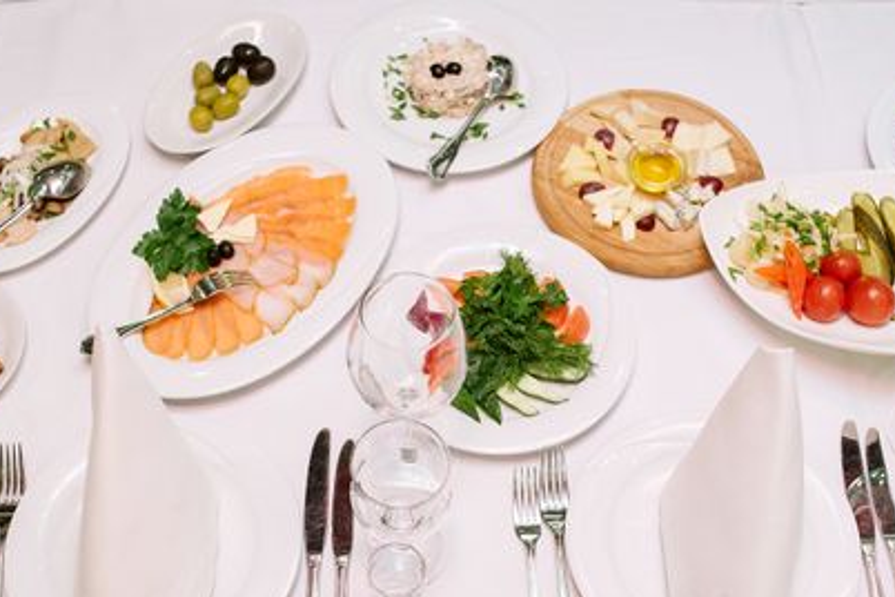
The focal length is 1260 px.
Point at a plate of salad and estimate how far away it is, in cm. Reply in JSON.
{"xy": [530, 339], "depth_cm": 115.1}
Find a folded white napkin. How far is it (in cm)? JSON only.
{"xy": [139, 546], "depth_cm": 98.0}
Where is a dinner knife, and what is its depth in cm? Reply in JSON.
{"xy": [312, 558], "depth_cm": 105.8}
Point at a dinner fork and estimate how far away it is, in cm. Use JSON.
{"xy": [3, 522], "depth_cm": 109.6}
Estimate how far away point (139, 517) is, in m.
0.980
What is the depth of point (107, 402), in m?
0.955
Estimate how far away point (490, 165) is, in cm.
134.2
